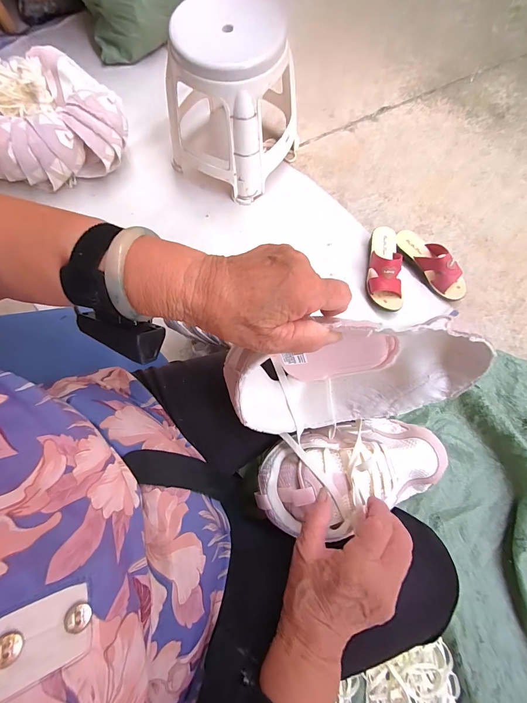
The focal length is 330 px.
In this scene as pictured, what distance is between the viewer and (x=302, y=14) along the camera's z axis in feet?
3.69

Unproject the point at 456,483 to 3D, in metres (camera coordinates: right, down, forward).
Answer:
(0.426, 0.291, 0.717)

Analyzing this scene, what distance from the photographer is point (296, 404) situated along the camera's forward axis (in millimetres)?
354

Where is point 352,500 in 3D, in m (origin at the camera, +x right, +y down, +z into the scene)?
(0.090, 0.151, 0.331)

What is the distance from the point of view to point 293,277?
20.4cm

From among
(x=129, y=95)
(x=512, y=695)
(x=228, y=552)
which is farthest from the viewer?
(x=129, y=95)

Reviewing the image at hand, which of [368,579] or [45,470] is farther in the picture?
[368,579]

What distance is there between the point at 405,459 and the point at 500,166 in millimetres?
1048

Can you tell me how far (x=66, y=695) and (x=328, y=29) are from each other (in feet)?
5.33

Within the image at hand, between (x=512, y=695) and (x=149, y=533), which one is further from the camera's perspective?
(x=512, y=695)

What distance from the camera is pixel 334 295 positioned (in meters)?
0.22

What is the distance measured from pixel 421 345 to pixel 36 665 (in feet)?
1.03

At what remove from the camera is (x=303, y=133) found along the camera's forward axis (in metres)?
0.98

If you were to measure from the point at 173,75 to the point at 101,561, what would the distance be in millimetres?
877

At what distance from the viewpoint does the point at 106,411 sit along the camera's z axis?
306mm

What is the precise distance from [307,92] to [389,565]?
1245 mm

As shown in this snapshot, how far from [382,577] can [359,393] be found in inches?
6.08

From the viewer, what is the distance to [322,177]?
3.065 feet

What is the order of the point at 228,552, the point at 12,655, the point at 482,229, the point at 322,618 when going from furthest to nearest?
the point at 482,229 > the point at 228,552 > the point at 322,618 > the point at 12,655

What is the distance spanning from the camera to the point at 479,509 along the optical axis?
70.1 centimetres

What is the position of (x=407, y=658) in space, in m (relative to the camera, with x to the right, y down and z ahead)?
(0.268, 0.573, 0.607)

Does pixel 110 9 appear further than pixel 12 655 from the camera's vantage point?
Yes

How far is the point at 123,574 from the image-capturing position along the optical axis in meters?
0.20
